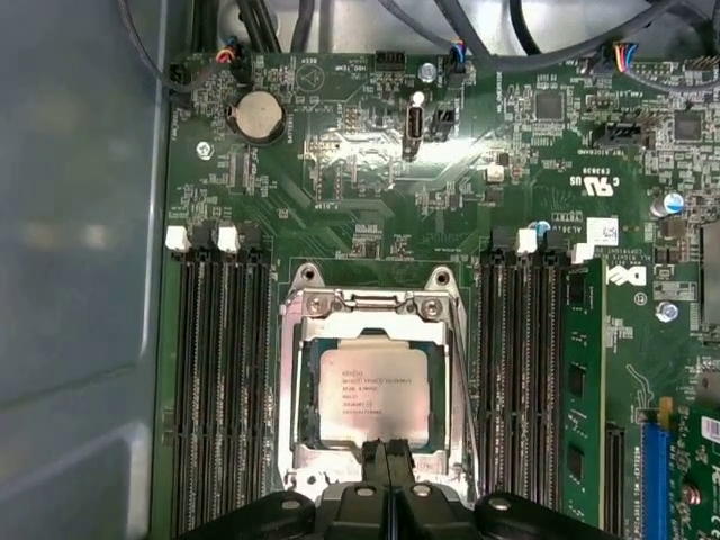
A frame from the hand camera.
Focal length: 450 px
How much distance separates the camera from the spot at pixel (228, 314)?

7.2 inches.

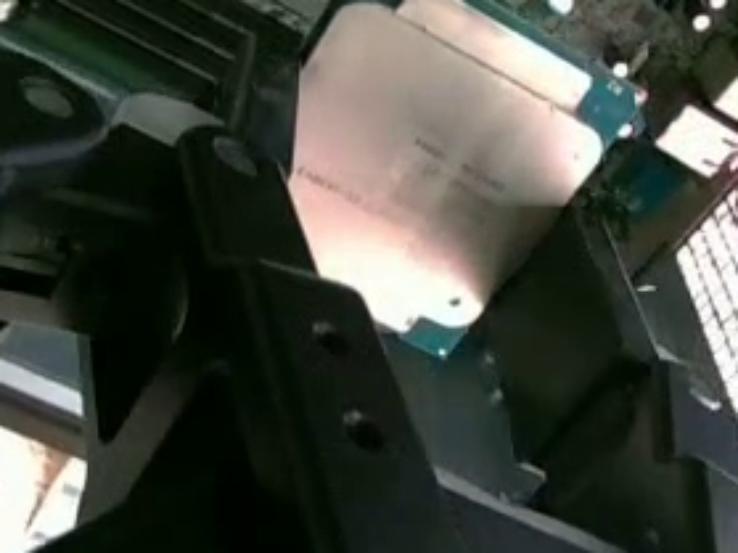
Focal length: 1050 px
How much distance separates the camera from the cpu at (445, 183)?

5.8 inches.

